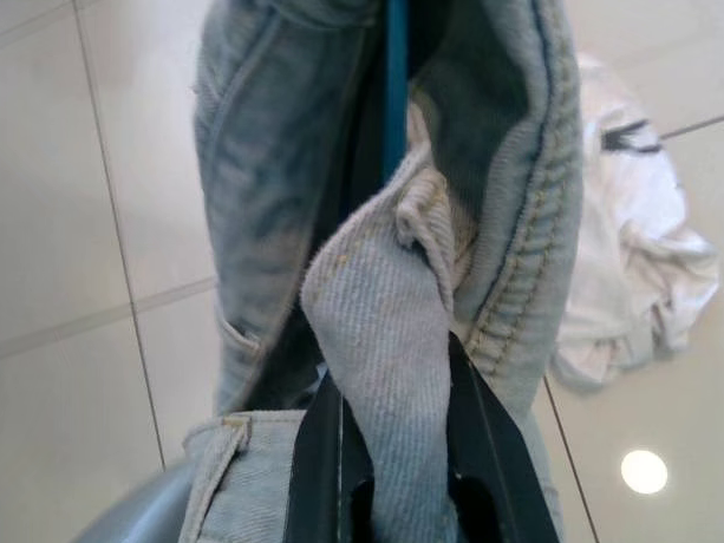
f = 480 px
Looking through the camera, the spot at 500,223 is about 9.5 cm away.
Out of the blue strip at 393,73 and the crumpled white garment at 620,274, the one further from the camera is the crumpled white garment.
The distance from the crumpled white garment at 620,274 to the blue strip at 393,73 is 55.1 cm.
In camera coordinates, the spot at 521,15 has a depth of 8.1 cm.
The camera is separated from the spot at 434,200 by 7.2 cm.
The actual distance between the spot at 310,406 and the spot at 285,229 is close to 9.4 cm.
The depth of the spot at 689,277 is 56.6 cm.
